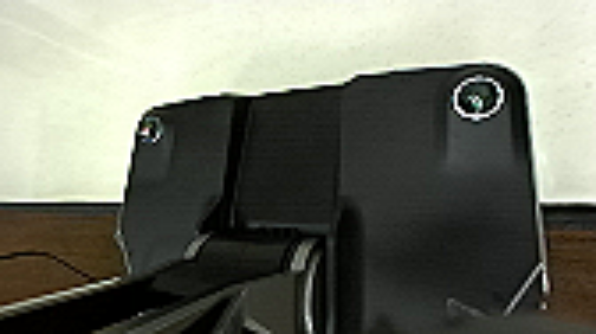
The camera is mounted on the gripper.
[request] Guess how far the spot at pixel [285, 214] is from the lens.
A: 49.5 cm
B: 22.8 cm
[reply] A
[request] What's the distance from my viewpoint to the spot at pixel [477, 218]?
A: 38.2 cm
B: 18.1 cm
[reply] A
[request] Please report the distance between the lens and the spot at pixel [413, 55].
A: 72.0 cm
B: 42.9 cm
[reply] A
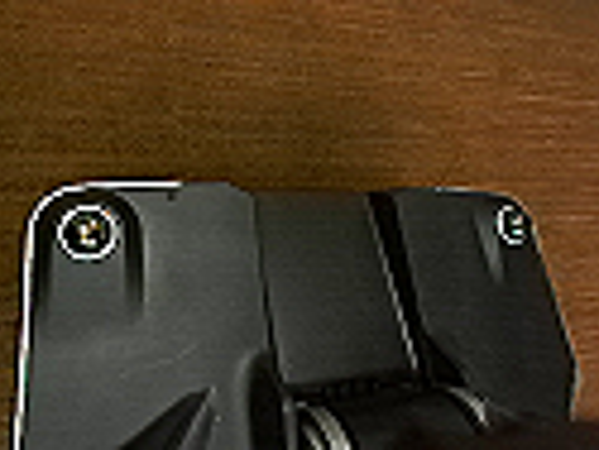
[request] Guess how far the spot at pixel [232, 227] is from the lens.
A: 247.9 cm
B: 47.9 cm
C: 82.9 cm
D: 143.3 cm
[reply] B
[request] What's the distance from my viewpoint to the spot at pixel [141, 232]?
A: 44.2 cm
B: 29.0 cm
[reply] A
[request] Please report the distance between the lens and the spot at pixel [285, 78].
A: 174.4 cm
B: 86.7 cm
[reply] B
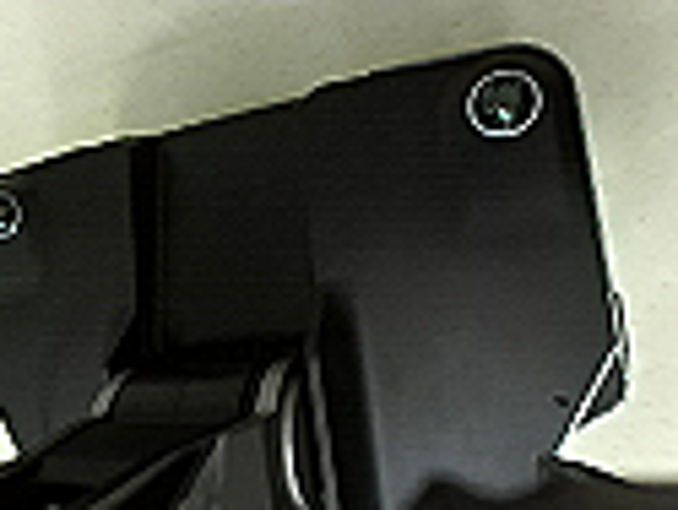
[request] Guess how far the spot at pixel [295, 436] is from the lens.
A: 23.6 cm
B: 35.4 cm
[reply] B
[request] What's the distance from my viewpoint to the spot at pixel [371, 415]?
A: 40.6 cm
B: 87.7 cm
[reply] A
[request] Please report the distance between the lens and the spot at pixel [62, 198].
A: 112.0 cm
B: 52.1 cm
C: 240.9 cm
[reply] B
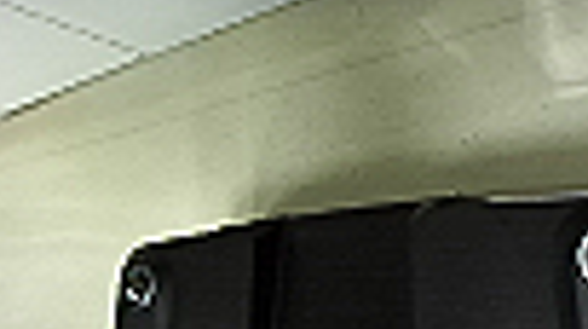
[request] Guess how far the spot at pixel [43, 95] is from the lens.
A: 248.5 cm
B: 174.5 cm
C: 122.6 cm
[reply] C
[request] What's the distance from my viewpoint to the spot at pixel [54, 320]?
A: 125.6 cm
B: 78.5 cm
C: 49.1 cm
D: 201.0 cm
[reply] A
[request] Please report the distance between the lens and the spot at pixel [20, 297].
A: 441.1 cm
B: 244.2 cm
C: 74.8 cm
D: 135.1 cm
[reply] D
